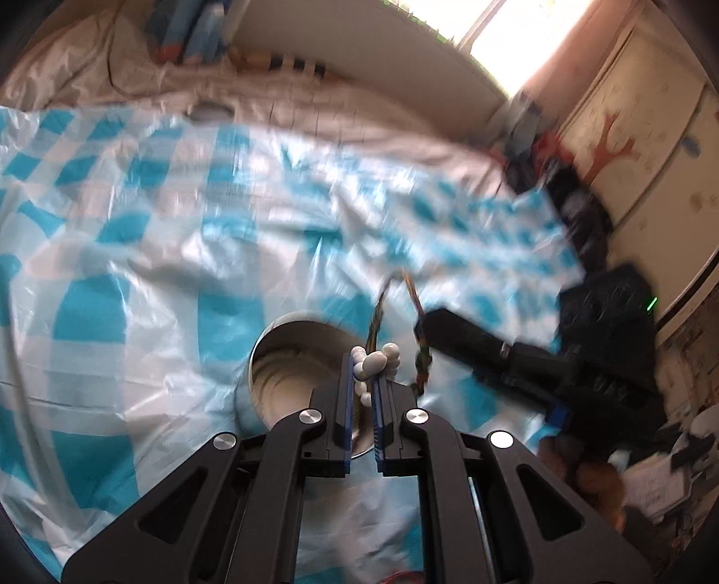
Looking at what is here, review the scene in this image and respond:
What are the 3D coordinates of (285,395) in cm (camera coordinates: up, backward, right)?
(-7.3, -18.3, -5.2)

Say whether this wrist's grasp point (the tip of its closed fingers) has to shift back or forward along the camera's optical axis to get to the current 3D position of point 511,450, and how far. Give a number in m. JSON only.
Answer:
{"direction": "back", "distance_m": 0.070}

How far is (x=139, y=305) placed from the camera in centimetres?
14.6

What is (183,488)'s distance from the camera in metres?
0.047

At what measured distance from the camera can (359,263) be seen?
0.320 m

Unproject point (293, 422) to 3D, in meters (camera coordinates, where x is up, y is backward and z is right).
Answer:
(-0.039, -0.076, -0.019)

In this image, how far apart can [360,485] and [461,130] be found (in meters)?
1.353

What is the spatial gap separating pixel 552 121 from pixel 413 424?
1519 millimetres

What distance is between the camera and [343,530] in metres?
0.130

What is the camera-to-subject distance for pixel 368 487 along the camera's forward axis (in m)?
0.164

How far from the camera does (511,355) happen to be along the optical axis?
108mm

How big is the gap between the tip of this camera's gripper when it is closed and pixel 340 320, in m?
0.125

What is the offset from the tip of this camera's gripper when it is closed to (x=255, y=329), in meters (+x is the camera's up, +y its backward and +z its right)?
(0.005, -0.077, -0.080)

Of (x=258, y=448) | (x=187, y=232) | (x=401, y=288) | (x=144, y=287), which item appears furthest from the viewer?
(x=401, y=288)

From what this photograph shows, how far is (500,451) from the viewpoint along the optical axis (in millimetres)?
61

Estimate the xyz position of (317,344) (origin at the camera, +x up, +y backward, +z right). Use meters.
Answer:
(-0.039, -0.202, -0.030)

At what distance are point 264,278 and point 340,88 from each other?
750mm

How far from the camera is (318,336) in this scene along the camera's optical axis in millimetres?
198

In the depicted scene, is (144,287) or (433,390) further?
(433,390)

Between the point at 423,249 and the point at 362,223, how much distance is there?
103 mm

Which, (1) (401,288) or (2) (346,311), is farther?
(1) (401,288)

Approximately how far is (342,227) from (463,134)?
3.659ft

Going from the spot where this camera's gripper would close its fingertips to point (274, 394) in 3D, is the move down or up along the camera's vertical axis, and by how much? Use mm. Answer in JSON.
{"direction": "down", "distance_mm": 36}

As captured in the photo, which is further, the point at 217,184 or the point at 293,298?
the point at 217,184

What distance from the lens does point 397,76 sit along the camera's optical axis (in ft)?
2.570

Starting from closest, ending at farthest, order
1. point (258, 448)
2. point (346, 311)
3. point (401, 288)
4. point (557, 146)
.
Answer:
point (258, 448), point (346, 311), point (401, 288), point (557, 146)

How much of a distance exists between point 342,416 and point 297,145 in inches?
19.22
